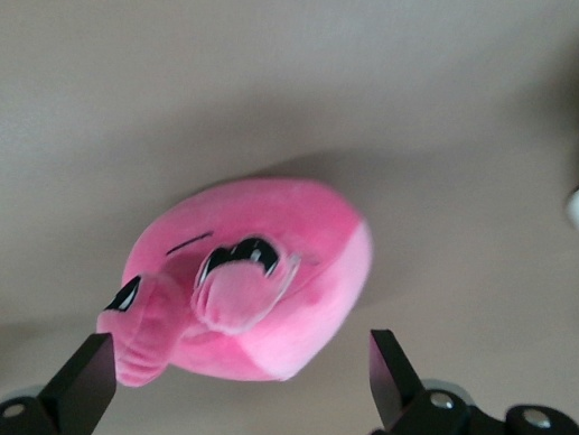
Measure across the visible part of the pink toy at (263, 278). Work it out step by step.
Physical size ≈ 16.4 cm
Endpoints: (123, 285), (366, 274)
Apparent size = √((366 − 123)² + (285 − 274)²) = 243 px
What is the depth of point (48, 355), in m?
0.45
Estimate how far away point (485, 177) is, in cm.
36.3
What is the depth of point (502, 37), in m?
0.33
